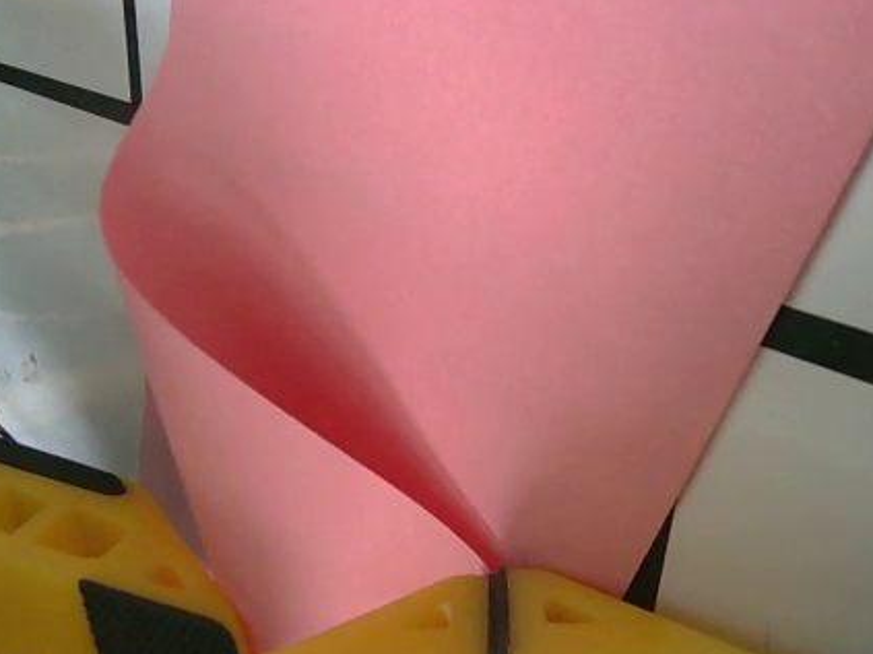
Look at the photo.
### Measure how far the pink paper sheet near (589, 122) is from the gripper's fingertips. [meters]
0.06 m.

